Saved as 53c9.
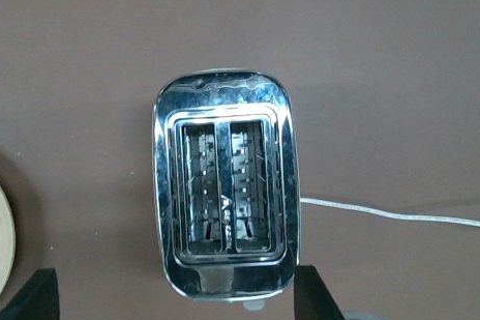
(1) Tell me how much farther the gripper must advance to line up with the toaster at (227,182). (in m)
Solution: 0.261 m
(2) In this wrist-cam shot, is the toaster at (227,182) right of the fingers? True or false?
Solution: true
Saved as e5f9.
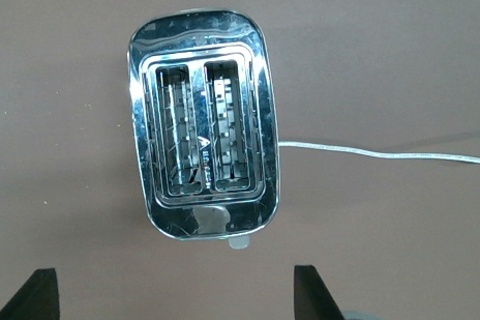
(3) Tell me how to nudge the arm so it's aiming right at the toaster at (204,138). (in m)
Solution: right: 0.014 m, up: 0.018 m
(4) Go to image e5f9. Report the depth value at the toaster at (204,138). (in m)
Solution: 0.430 m
